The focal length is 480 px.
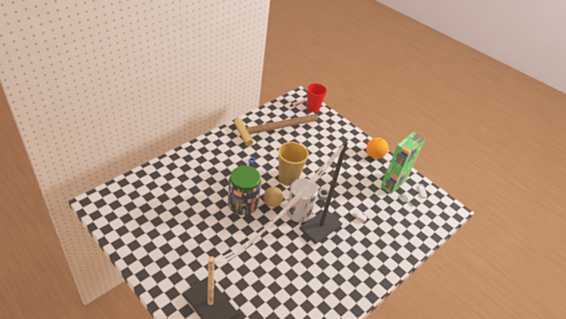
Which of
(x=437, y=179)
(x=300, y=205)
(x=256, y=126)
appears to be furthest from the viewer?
(x=437, y=179)

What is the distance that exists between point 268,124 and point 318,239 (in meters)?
0.460

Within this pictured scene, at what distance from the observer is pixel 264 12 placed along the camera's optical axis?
1.737 metres

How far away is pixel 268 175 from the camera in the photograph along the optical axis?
1451 millimetres

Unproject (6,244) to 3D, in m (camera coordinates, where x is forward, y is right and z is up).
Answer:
(2.209, -1.290, -0.394)

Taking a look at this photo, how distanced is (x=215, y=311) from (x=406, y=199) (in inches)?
26.24

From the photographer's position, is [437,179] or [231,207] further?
[437,179]

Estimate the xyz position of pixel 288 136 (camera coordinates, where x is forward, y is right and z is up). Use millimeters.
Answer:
(1582, 18, 76)

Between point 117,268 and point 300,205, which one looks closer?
point 117,268

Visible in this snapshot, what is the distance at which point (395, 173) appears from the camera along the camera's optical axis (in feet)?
4.602

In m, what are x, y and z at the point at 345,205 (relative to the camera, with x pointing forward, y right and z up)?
(1.405, 0.183, -0.134)

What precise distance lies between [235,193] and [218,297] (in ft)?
0.901

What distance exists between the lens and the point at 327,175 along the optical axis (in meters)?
1.479

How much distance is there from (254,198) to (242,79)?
0.729 m

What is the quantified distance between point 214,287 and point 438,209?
70.8 cm

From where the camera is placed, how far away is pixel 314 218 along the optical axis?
133.7 cm

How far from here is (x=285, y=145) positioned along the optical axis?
1396mm

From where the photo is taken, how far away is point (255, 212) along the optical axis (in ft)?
4.419

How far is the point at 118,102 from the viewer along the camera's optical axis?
4.957 ft

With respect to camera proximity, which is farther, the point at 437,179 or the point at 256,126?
the point at 437,179

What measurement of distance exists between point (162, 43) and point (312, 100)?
528mm

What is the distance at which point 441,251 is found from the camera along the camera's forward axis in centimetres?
248.1

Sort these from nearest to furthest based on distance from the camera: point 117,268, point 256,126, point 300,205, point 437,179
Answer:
1. point 117,268
2. point 300,205
3. point 256,126
4. point 437,179
